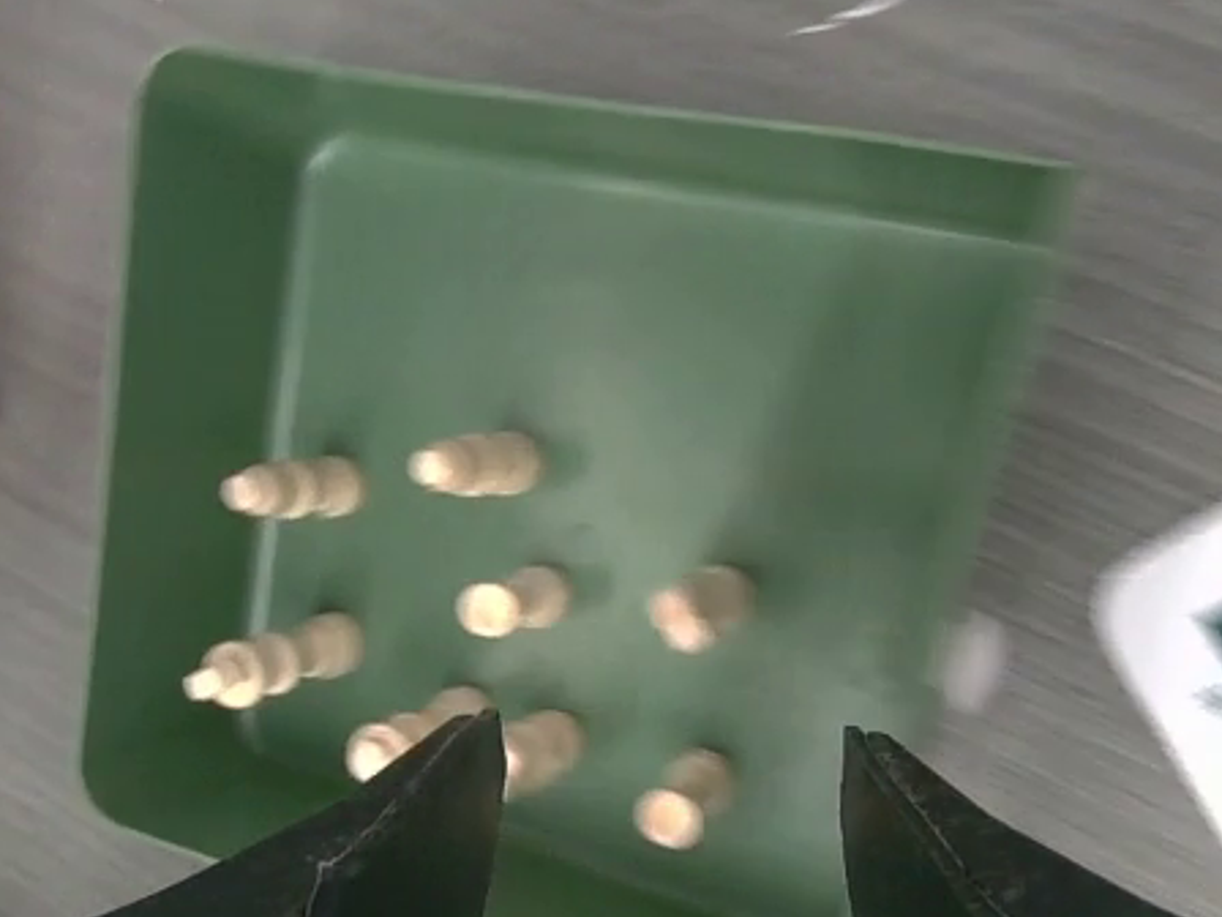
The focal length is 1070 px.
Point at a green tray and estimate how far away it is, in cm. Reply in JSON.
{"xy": [756, 328], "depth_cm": 25.3}
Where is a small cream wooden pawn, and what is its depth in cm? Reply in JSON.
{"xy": [696, 787], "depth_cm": 26.2}
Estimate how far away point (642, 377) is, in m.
0.263
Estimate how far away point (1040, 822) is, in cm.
25.4
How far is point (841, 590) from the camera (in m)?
0.258
